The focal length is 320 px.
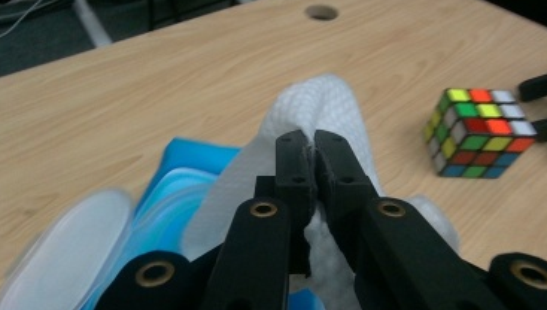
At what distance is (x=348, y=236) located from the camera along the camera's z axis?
0.081 m

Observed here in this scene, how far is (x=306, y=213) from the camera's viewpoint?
0.082 meters

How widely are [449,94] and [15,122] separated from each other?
40.5cm

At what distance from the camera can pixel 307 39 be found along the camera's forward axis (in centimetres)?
42.2

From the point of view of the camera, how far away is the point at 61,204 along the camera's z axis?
0.260 metres

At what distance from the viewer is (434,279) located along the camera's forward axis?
5.2cm

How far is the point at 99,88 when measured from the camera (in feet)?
1.148

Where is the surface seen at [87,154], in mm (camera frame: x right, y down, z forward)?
(-169, -1, 293)

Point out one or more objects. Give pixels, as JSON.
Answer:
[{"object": "white textured wipe", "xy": [328, 109]}]

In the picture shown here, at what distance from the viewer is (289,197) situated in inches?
3.17

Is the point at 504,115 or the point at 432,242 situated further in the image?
the point at 504,115

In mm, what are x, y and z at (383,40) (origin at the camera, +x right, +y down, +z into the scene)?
(147, -152, 424)

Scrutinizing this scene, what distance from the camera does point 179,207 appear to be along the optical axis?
0.610 ft

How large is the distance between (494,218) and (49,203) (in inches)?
14.20

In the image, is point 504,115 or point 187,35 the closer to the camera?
point 504,115

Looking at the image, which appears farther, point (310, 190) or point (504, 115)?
point (504, 115)

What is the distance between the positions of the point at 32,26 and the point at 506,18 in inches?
73.49

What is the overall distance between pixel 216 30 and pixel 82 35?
1375 mm
